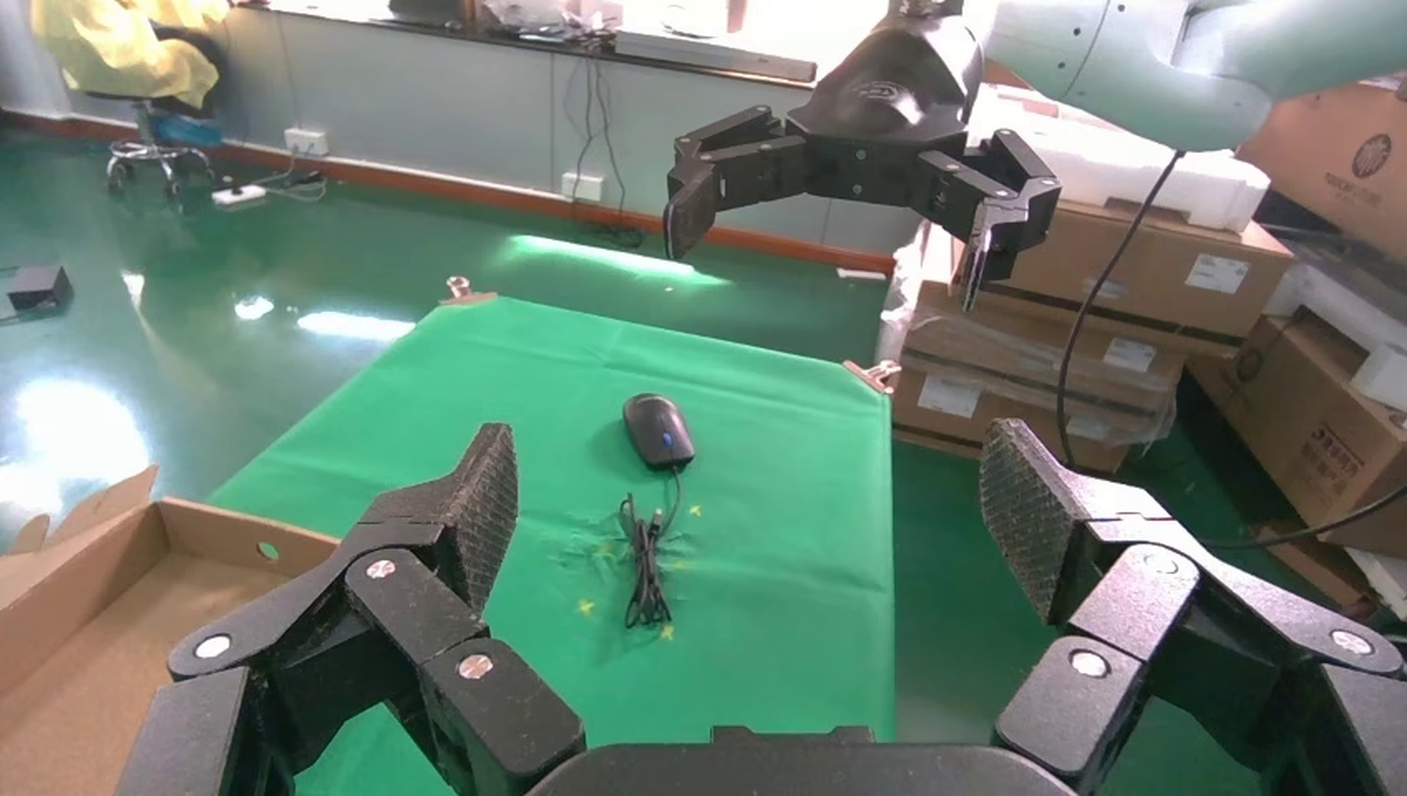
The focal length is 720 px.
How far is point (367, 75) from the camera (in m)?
2.994
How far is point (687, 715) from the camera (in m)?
0.486
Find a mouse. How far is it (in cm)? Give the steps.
Position in the image: (661, 431)
Opposite edges: (633, 442), (684, 422)
Size in the image = √((684 − 633)² + (442 − 422)²) = 55 px
True size ≈ 5.5 cm
Distance = focal length × true size / size in the image = 720 × 5.5 / 55 = 72.0 cm
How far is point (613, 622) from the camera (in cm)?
54.4
